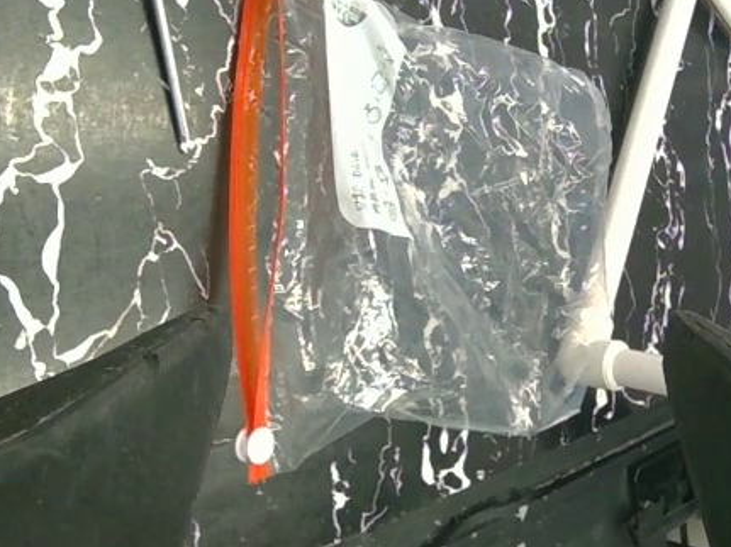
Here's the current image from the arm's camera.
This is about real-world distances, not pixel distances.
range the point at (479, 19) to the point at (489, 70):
33 millimeters
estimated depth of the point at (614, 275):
526 millimeters
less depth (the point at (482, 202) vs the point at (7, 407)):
The point at (7, 407)
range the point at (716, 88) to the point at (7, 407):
693 millimeters
